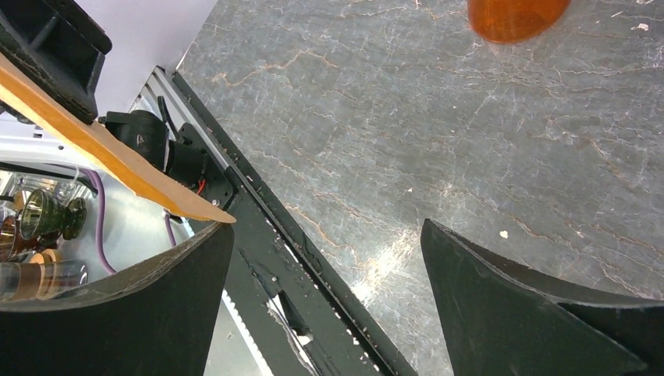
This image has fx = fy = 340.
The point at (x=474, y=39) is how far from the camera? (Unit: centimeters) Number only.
35.1
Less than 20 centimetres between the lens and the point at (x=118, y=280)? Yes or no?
Yes
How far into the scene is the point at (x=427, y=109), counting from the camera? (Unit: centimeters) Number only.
36.3
